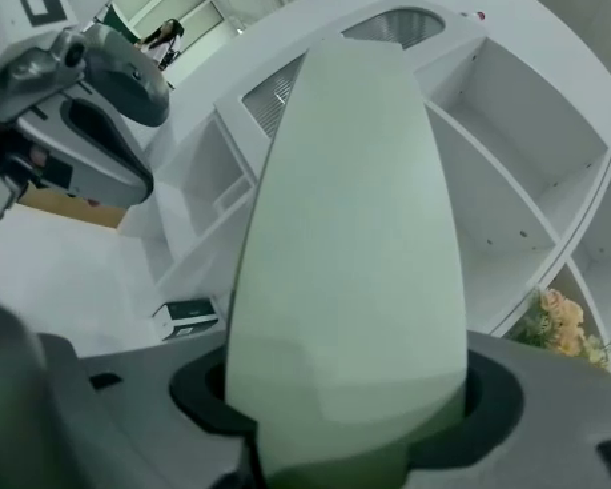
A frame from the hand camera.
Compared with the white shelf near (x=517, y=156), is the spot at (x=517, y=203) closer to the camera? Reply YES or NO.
YES
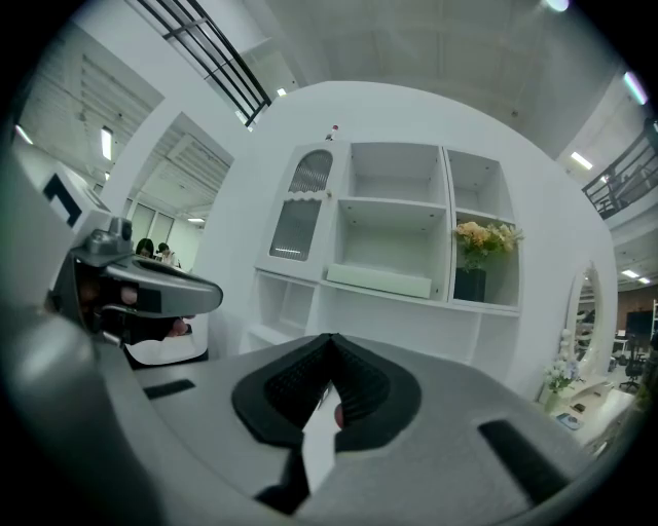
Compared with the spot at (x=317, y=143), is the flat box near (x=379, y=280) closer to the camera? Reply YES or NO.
YES
